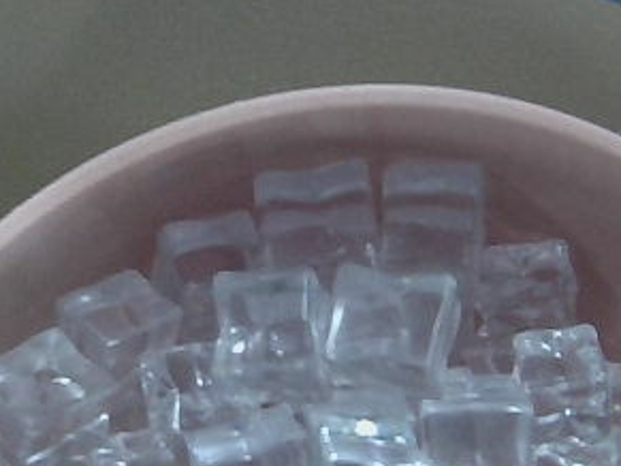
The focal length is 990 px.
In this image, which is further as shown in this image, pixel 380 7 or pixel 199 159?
pixel 380 7

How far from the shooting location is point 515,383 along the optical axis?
21.4cm

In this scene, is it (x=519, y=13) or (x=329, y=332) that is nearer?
(x=329, y=332)

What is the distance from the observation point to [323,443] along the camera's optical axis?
204 mm

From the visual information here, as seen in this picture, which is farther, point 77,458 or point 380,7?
point 380,7

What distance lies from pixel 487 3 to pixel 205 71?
0.078 metres

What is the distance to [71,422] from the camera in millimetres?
210

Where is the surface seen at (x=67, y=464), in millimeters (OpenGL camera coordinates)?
(-52, -50, -210)

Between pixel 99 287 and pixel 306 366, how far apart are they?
0.164ft

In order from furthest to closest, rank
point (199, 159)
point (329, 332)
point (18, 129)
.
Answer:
point (18, 129) → point (329, 332) → point (199, 159)

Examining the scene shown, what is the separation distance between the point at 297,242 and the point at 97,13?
94 millimetres

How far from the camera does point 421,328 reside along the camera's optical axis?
0.675ft

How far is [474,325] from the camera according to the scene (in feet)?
0.702

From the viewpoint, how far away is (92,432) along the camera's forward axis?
0.211m

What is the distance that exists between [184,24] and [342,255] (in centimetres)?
9.0

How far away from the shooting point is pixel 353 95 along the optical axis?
164 millimetres

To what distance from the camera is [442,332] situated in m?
0.207

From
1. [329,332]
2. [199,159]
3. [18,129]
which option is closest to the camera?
[199,159]

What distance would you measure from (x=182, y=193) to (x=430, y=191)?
0.051m

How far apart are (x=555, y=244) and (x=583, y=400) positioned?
3.4 centimetres

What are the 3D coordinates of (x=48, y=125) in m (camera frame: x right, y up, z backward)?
(-0.069, 0.028, -0.253)

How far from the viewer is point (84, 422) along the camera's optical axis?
210mm

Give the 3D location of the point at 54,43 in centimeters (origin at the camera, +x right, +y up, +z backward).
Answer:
(-6.7, 4.9, -25.3)
